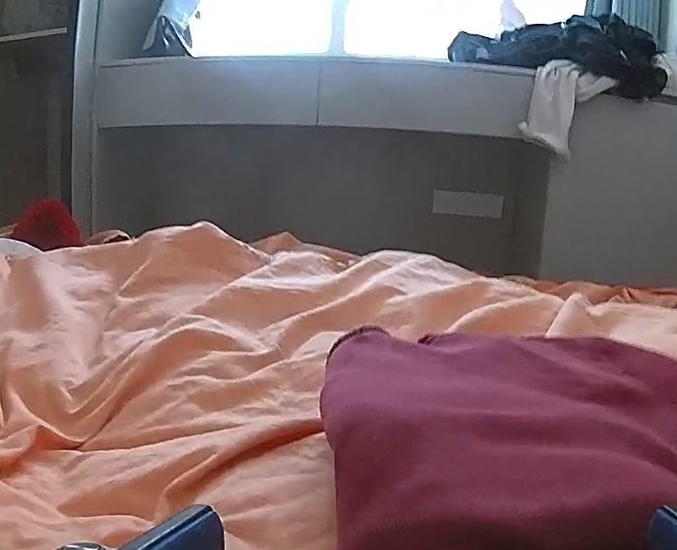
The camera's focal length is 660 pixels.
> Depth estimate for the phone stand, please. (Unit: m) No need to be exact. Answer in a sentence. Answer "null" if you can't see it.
null
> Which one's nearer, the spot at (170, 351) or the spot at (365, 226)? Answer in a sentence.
The spot at (170, 351) is closer.
